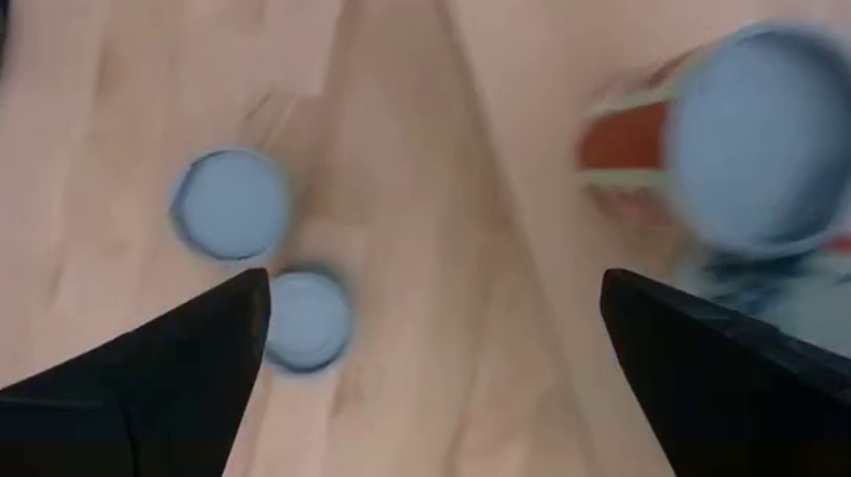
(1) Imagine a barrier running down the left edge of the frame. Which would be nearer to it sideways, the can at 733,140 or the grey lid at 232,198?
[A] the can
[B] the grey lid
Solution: [B]
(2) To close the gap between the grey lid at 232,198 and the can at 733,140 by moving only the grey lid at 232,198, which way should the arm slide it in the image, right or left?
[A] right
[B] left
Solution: [A]
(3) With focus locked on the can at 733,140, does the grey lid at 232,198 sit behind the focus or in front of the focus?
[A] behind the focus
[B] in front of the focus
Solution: [A]
